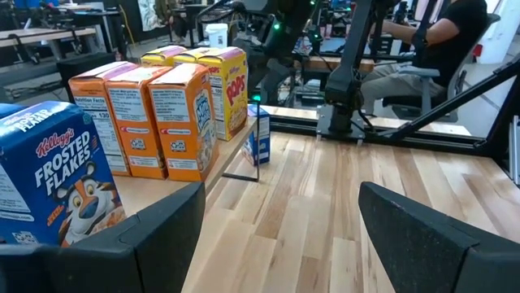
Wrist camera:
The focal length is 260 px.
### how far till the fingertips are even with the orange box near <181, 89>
6.5in

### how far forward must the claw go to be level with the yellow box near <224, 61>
10.5in

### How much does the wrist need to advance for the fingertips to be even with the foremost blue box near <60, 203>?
2.5in

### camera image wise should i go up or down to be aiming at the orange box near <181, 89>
up

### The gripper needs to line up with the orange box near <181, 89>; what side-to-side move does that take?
left: 3.5in

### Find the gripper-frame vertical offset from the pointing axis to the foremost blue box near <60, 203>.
down: 1.8in

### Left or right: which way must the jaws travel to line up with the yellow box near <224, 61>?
left

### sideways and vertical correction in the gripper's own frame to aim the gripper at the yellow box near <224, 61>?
left: 2.3in; up: 1.8in

